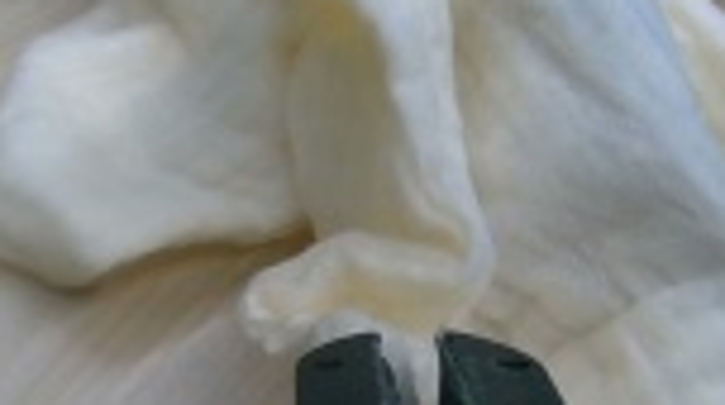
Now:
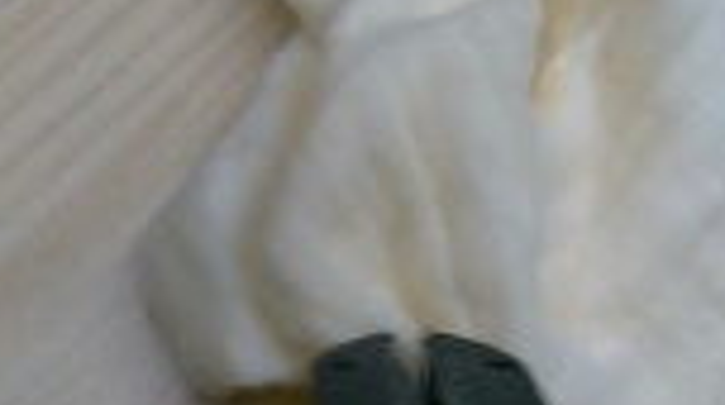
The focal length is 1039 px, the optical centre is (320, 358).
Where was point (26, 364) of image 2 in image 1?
out of view
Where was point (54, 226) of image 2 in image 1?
out of view
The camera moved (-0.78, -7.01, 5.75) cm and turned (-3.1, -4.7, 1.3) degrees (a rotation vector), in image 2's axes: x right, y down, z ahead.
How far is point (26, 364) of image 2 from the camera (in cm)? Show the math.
In image 1: out of view, so can't triangulate
Estimated depth ≈ 12.7 cm
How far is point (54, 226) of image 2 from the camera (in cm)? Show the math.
In image 1: out of view, so can't triangulate
Estimated depth ≈ 13.6 cm
